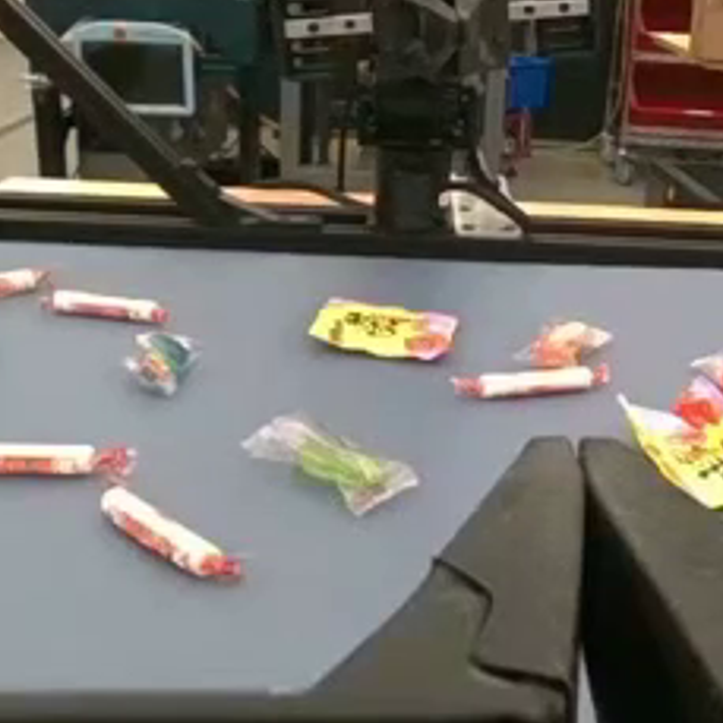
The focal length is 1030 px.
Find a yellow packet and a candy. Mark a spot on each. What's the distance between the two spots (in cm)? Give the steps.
Yellow packet: at (377, 329), depth ≈ 60.3 cm
Candy: at (140, 519), depth ≈ 39.9 cm
Offset across the image ≈ 9.8 cm
Depth offset = 60.3 - 39.9 = 20.4 cm
Straight-line distance = sqrt(offset across the image^2 + depth offset^2) = sqrt(9.8^2 + 20.4^2) = 22.6 cm
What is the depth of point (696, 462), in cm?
46.5
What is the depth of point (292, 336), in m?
0.596
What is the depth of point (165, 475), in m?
0.446
